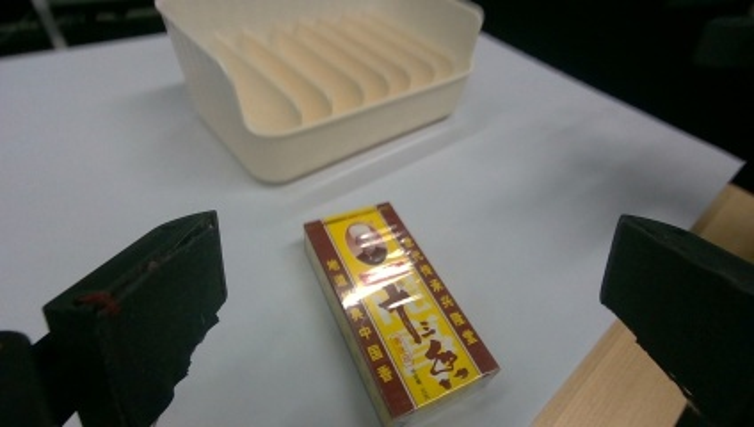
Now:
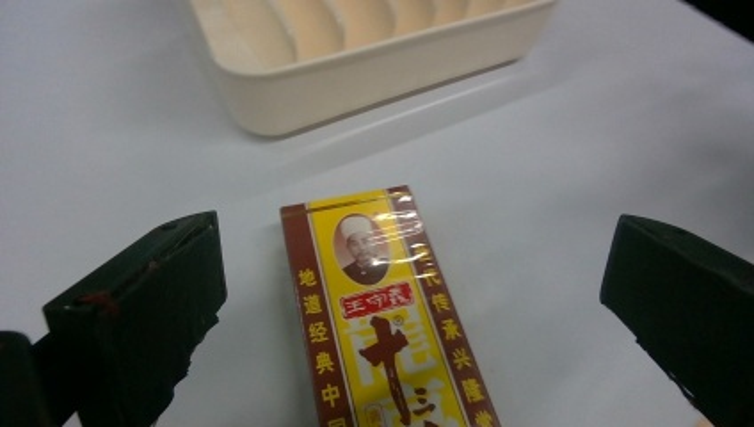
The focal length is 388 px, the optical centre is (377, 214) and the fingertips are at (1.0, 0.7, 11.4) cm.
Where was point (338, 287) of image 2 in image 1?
[355, 268]
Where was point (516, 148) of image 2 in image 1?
[458, 175]
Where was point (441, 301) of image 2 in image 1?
[426, 269]
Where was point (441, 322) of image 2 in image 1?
[429, 282]
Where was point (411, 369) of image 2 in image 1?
[415, 311]
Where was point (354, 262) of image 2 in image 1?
[363, 252]
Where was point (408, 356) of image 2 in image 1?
[411, 304]
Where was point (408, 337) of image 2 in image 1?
[409, 292]
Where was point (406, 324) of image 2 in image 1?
[406, 285]
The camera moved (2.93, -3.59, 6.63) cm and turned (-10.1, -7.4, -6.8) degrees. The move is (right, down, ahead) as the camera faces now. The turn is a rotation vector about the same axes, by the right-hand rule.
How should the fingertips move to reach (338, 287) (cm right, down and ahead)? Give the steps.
Same point in image 1: (355, 268)
Lens distortion: small
With the camera's turn undone = (355, 268) rotated by (10.1, 7.4, 6.8) degrees = (403, 199)
Shift in y = 199 - 287 = -88 px
Pixels from centre = 199 - 214 = -15 px
Depth = (focal length · move down - pixels from centre · move ahead) / shift = (388 · (-3.59) - (-15) · 6.63) / (-88) = (-1392.92 - (-99.45)) / (-88) = -1293.47 / (-88) = 14.7 cm
Right of the camera = (x - centre x) · depth / focal length = (338 - 377) · 14.7 / 388 = -1.5 cm
Down from the camera = (y - centre y) · depth / focal length = (287 - 214) · 14.7 / 388 = 2.8 cm
Offset = (right, down, depth) - fingertips = (-1.5, 2.8, 14.7) - (1.0, 0.7, 11.4) = (-2.5, 2.1, 3.3) cm
Is that point where the fingertips would close? no
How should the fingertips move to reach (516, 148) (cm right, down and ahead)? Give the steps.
Same point in image 1: (458, 175)
Lens distortion: small
With the camera's turn undone = (458, 175) rotated by (10.1, 7.4, 6.8) degrees = (524, 115)
Shift in y = 115 - 148 = -33 px
Pixels from centre = 115 - 214 = -99 px
Depth = (focal length · move down - pixels from centre · move ahead) / shift = (388 · (-3.59) - (-99) · 6.63) / (-33) = (-1392.92 - (-656.37)) / (-33) = -736.55 / (-33) = 22.3 cm
Right of the camera = (x - centre x) · depth / focal length = (516 - 377) · 22.3 / 388 = 8.0 cm
Down from the camera = (y - centre y) · depth / focal length = (148 - 214) · 22.3 / 388 = -3.8 cm
Offset = (right, down, depth) - fingertips = (8.0, -3.8, 22.3) - (1.0, 0.7, 11.4) = (7.0, -4.5, 10.9) cm
Is that point where the fingertips would close? no
